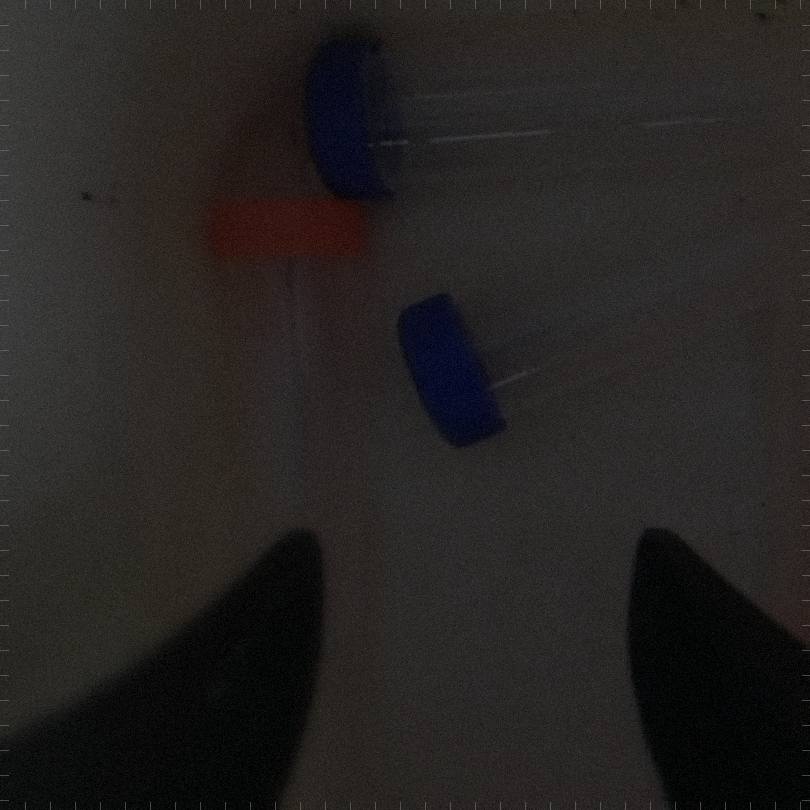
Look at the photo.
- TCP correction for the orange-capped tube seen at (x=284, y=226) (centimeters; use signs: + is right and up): -4.4, +3.6
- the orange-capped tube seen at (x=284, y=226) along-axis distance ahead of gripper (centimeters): 8.9
